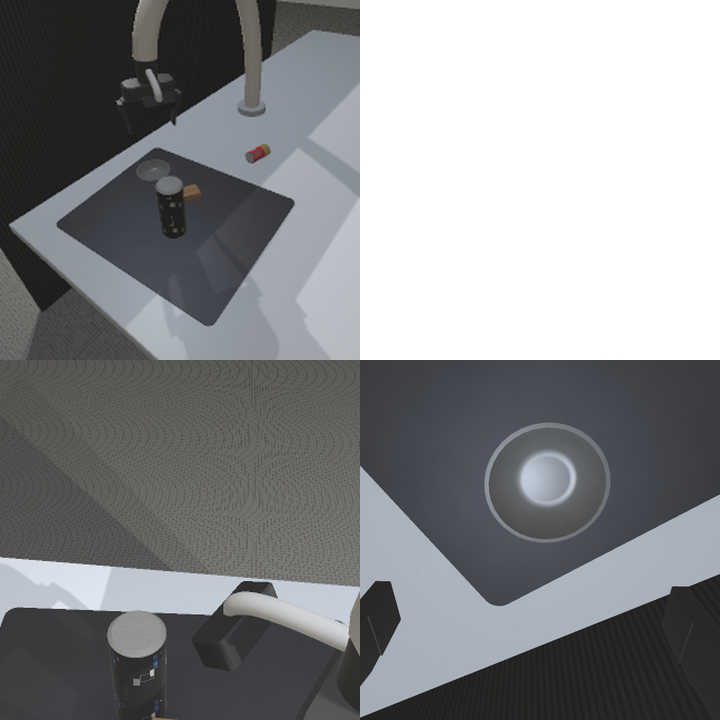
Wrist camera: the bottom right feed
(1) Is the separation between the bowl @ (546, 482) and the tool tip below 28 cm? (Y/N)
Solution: Y
